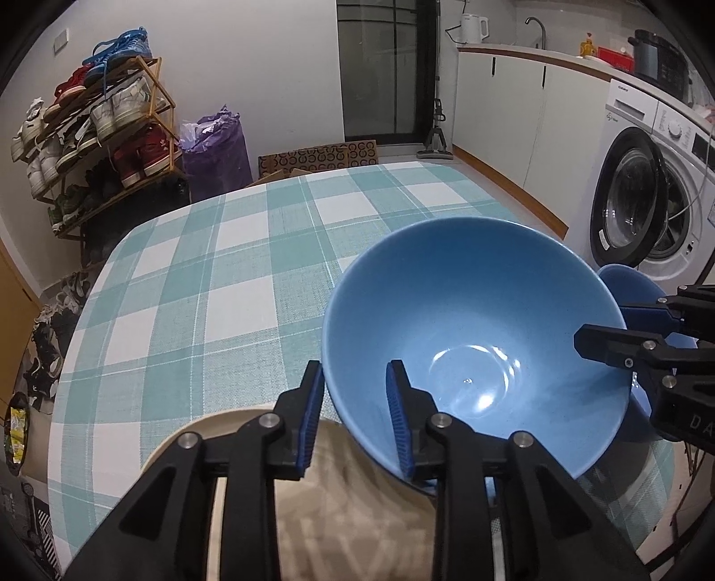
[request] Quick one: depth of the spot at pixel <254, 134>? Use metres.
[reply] 0.883 metres.
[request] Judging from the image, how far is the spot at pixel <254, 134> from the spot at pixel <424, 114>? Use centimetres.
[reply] 124.7 centimetres.
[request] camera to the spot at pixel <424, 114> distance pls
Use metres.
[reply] 1.537 metres.
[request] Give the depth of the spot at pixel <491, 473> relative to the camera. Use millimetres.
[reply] 61 millimetres.
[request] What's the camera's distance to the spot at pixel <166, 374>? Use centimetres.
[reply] 20.6 centimetres.
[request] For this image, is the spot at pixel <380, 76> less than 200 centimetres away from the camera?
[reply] Yes.
